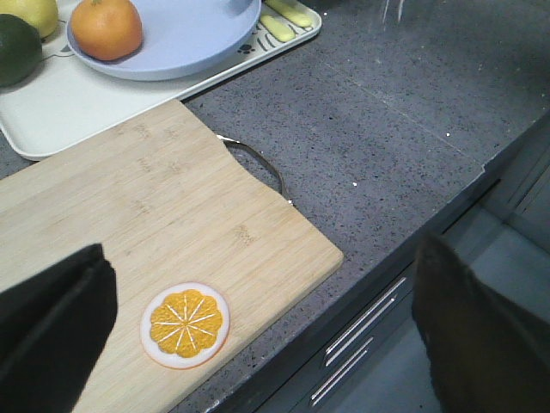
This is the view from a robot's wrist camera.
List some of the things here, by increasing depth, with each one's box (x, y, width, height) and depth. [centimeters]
1. orange slice coaster: [140, 282, 89, 87]; 28.0 cm
2. orange fruit: [150, 289, 73, 69]; 28.1 cm
3. wooden cutting board: [0, 101, 343, 312]; 34.8 cm
4. yellow-green fruit: [0, 14, 42, 73]; 43.2 cm
5. orange fruit: [70, 0, 73, 61]; 44.3 cm
6. white tray: [0, 0, 321, 160]; 44.3 cm
7. light blue plate: [67, 0, 194, 81]; 52.2 cm

